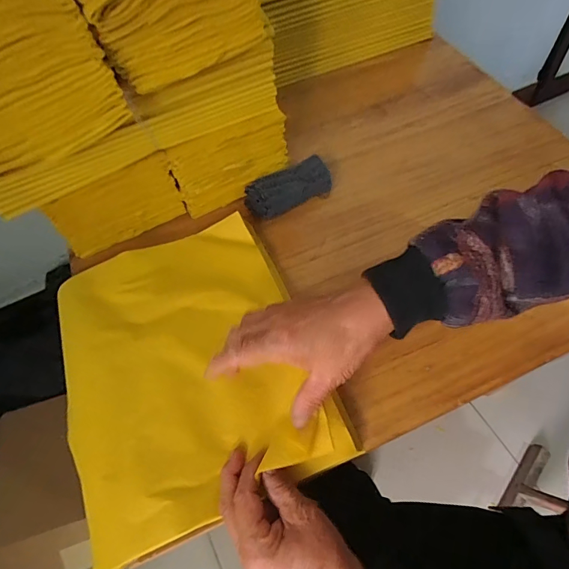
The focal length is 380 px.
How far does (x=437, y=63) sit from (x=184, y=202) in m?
0.477

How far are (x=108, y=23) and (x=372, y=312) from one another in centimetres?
30.0

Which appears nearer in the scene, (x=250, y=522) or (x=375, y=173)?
(x=250, y=522)

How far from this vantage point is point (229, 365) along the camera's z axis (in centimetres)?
29.1

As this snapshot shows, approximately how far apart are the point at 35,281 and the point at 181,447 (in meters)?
0.713

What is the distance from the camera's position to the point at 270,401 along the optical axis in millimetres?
346

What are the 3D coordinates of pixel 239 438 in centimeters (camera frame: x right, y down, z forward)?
(-4.0, 14.0, 33.4)

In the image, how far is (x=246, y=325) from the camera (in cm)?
31.8

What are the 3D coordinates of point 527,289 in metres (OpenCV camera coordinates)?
(0.188, 0.005, 0.284)

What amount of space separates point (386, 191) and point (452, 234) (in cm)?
24.1

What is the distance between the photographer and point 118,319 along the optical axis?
0.403 metres

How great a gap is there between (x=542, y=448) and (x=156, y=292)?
2.536ft

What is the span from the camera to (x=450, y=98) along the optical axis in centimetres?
58.9

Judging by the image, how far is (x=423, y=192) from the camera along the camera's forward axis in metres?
0.491

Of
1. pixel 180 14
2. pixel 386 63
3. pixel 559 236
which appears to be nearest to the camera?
pixel 559 236

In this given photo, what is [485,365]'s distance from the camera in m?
0.361

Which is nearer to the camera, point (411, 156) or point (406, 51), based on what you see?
point (411, 156)

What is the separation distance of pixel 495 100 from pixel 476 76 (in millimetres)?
61

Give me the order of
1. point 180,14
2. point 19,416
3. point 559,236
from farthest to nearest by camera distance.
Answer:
point 19,416, point 180,14, point 559,236

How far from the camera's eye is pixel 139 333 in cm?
39.1

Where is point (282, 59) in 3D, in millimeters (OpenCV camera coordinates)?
(-2, -339, 606)

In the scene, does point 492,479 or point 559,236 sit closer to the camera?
point 559,236

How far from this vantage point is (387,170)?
52.1 cm
